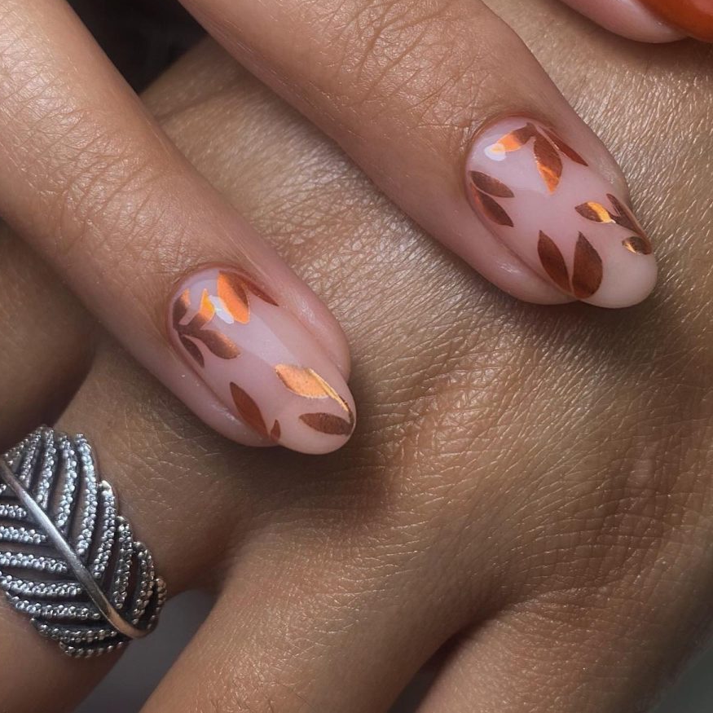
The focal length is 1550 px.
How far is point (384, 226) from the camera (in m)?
0.128
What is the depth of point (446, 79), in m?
0.116
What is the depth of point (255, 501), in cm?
12.8
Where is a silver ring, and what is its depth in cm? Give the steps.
Position in the image: (63, 546)
Edge pixels: (4, 455), (127, 641)
Size in the image = √((127 - 4)² + (641 - 455)²) = 223 px
Real size ≈ 1.8 cm
Distance from the camera = focal length · real size / size in the image = 1550 · 1.8 / 223 = 12.5 cm
